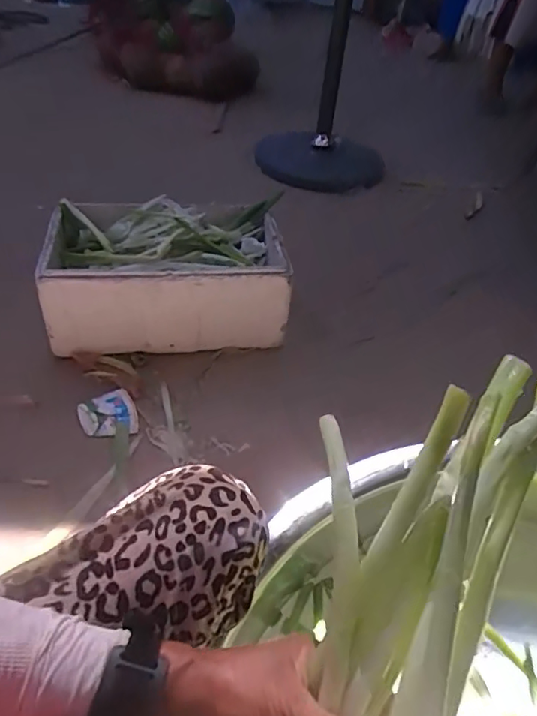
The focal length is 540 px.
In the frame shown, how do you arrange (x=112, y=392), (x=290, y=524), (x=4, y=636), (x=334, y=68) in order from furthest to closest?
(x=334, y=68) > (x=112, y=392) > (x=290, y=524) > (x=4, y=636)

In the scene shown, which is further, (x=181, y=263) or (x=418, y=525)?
(x=181, y=263)

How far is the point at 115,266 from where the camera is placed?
1076mm

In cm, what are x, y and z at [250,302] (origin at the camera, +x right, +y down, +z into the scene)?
(-3.7, -11.0, 107.9)

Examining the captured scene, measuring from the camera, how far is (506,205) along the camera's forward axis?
2012 millimetres

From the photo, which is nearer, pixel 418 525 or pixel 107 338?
pixel 418 525

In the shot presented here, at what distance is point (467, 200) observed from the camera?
2007 mm

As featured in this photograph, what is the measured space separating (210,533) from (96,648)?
102 mm

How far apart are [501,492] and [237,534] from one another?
18.3 cm

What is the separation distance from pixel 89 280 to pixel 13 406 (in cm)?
26.4

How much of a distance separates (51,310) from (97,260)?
0.488 ft

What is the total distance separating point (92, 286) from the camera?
39.12 inches

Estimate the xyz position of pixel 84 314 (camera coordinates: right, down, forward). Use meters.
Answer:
(-0.353, -0.084, 1.033)

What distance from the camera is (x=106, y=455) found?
2.994ft

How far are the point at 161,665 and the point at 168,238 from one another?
37.87 inches

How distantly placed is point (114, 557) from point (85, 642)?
0.205 ft

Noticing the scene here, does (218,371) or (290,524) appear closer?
(290,524)

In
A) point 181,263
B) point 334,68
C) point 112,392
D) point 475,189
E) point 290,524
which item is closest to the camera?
point 290,524

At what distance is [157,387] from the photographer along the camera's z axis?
3.320 ft

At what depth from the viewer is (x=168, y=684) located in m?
0.32

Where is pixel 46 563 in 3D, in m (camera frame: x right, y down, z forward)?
(-0.152, 0.140, 0.369)

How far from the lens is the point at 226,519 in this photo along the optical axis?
15.64 inches

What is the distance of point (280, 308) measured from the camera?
43.51 inches
